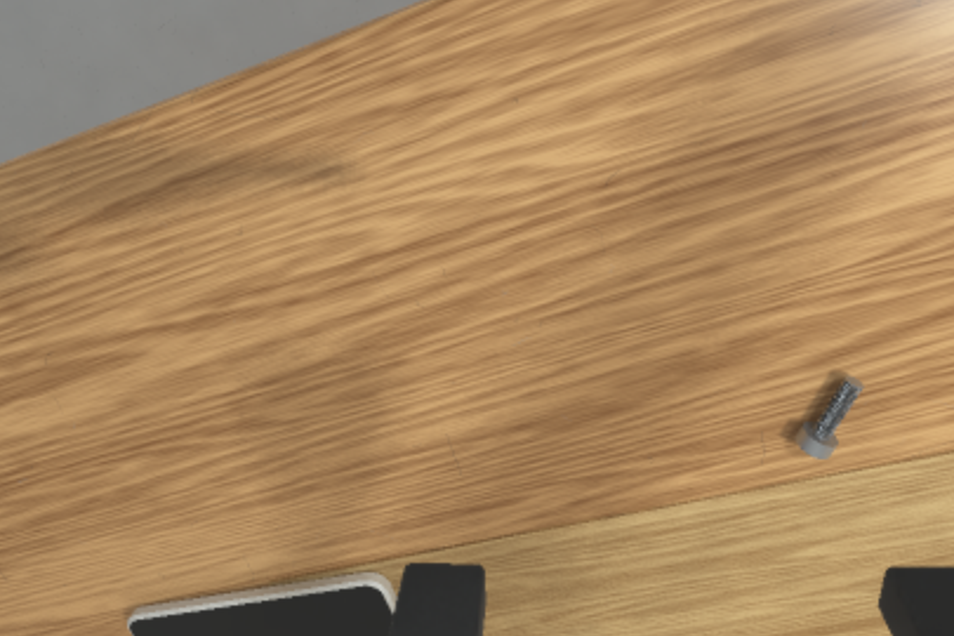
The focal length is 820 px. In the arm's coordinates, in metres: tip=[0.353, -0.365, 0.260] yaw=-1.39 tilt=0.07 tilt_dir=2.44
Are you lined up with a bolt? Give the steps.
Bolt: at (827, 422)
Spot straight below the gripper: (634, 138)
Gap right in the image ≈ 0.080 m
Gap up in the image ≈ -0.111 m
Image right, in the arm's axes = (cos(yaw), sin(yaw)) = (cos(-1.39), sin(-1.39)) = (0.180, -0.984)
Image up, in the arm's axes = (-sin(yaw), cos(yaw)) = (0.984, 0.180)
Move = gap right × image right + gap up × image up = 0.080 × (0.180, -0.984) + (-0.111) × (0.984, 0.180) = (-0.095, -0.099) m
New position = tip + move = (0.353, -0.365) + (-0.095, -0.099) = (0.258, -0.464) m
Distance to move = √((-0.095)² + (-0.099)²) = 0.137 m
Lined up (within 0.02 m)? 0.137 ≥ 0.02, so no
